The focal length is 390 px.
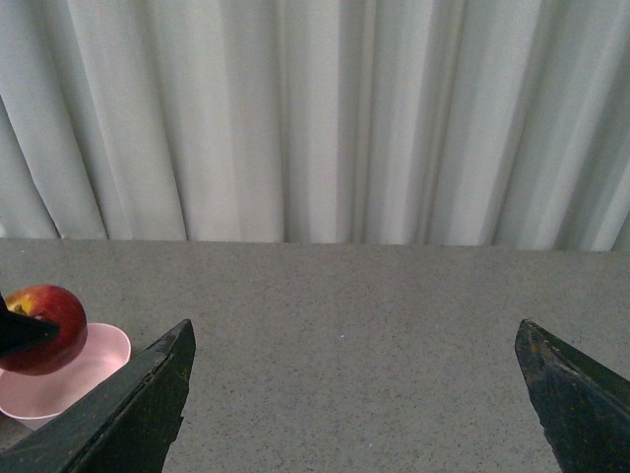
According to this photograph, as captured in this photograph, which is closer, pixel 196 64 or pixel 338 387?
pixel 338 387

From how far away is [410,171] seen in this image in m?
0.637

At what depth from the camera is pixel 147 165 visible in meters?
0.616

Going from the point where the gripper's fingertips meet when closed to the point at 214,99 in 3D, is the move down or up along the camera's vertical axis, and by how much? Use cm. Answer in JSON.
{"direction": "up", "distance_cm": 23.2}

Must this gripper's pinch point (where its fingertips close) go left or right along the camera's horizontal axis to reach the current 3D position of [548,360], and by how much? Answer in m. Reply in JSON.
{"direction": "right", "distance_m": 0.044}

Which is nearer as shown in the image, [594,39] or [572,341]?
[572,341]

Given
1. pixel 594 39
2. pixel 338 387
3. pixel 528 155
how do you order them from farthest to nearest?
1. pixel 528 155
2. pixel 594 39
3. pixel 338 387

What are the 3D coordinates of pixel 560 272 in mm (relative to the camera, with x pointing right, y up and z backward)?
(394, -50, -625)

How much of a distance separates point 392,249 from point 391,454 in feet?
1.223

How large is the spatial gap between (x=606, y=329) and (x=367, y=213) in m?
0.396

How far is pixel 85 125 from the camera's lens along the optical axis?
0.607 m

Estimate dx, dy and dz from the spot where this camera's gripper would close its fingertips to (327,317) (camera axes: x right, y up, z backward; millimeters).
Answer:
(8, -80, -428)

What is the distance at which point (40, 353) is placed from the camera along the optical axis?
0.300m

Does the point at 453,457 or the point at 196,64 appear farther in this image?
the point at 196,64

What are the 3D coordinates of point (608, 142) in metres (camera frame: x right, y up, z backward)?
(0.470, 0.158, -0.622)

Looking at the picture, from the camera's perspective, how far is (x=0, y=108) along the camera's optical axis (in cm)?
58.1

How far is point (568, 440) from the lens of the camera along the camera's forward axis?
82 mm

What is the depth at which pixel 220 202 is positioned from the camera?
0.671 meters

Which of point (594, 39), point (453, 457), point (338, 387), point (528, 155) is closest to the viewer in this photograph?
point (453, 457)

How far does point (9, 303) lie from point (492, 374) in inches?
18.96

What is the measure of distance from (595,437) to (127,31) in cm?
62.8

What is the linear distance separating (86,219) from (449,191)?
639 millimetres

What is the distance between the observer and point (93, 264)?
0.638m

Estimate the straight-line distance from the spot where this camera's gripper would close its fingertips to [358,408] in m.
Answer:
0.347

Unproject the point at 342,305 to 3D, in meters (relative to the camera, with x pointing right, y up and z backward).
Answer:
(0.037, -0.091, -0.551)

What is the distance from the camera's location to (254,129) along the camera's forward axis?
0.597m

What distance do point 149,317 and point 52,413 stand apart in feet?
0.510
